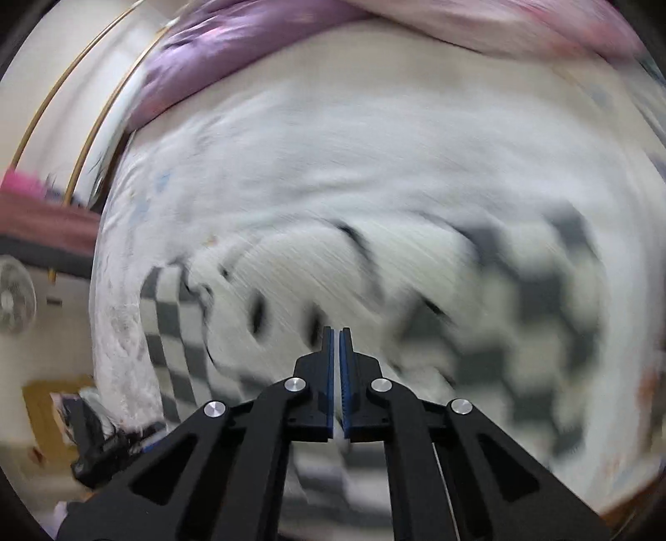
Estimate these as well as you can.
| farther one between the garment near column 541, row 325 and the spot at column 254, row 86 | The spot at column 254, row 86 |
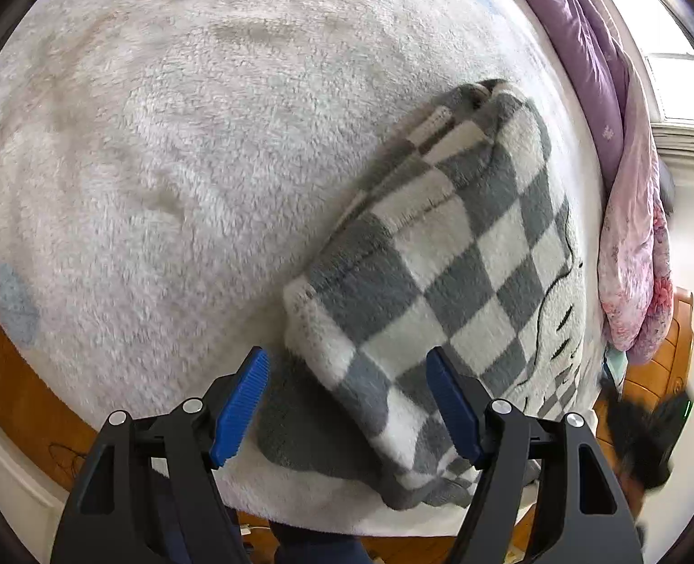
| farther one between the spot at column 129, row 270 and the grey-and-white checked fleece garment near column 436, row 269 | The grey-and-white checked fleece garment near column 436, row 269 |
